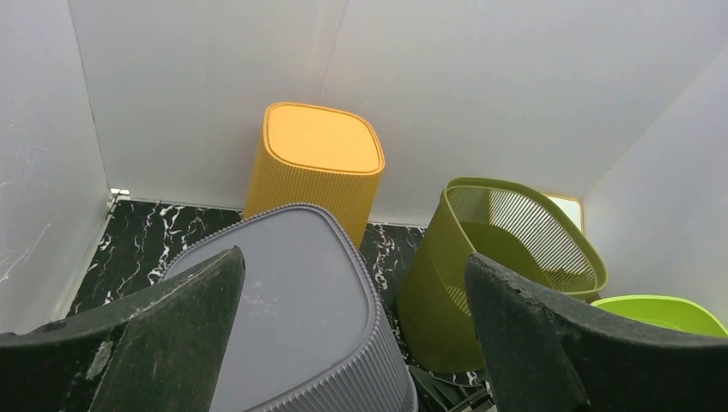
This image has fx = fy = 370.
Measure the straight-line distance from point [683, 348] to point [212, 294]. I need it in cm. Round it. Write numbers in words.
Eleven centimetres
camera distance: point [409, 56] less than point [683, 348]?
No
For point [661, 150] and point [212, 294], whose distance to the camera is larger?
Point [661, 150]
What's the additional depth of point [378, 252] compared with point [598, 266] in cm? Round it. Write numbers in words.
Thirty-one centimetres
